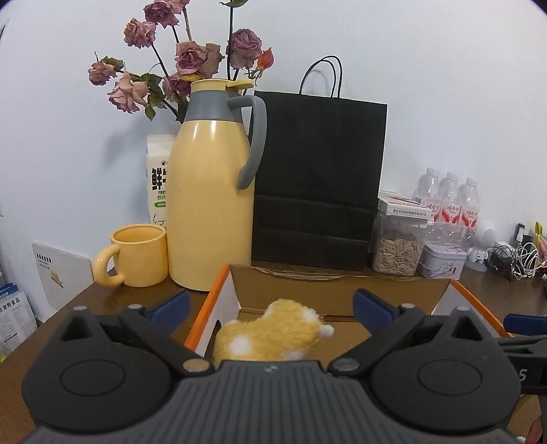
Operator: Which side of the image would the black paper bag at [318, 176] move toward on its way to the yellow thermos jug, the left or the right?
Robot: left
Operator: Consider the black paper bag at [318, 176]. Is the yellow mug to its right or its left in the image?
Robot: left
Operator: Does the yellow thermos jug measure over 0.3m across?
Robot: no
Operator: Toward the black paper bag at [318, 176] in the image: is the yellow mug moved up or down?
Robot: up
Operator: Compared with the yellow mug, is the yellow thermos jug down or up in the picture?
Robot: up
